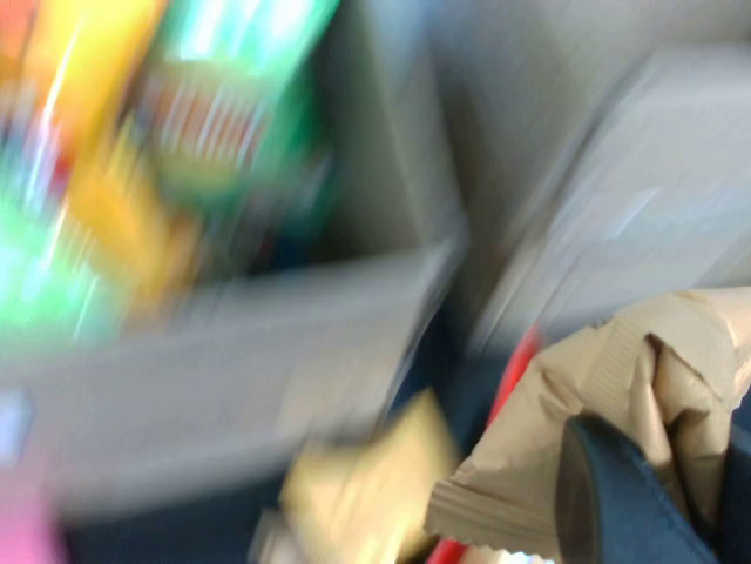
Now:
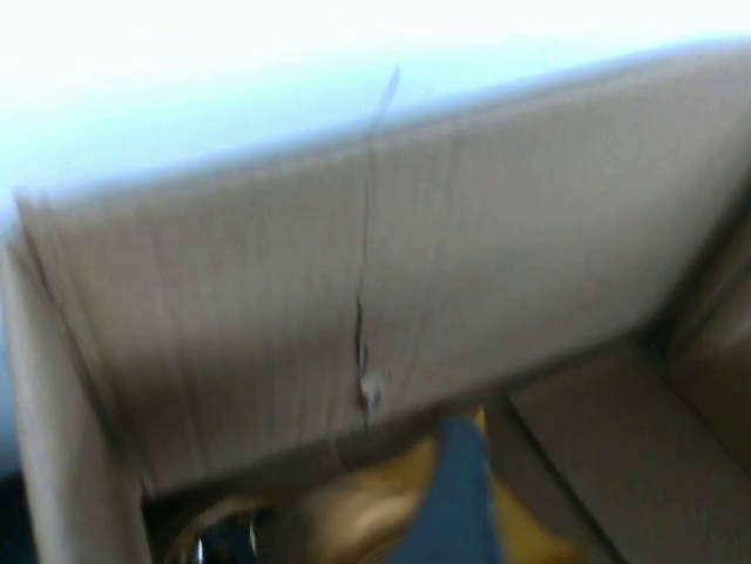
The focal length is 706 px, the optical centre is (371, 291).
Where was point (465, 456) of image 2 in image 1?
on the gripper
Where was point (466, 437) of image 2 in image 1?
on the gripper
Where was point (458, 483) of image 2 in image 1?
on the gripper
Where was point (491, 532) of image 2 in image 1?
on the gripper
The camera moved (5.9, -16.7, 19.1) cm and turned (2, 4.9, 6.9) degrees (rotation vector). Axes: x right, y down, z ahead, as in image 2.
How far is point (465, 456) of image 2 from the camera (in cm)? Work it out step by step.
Match in image 1: it moves with the camera, so can't triangulate
Depth by eye ≈ 9.5 cm
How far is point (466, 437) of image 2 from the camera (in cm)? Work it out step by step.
Match in image 1: it moves with the camera, so can't triangulate
Depth by eye ≈ 10.1 cm
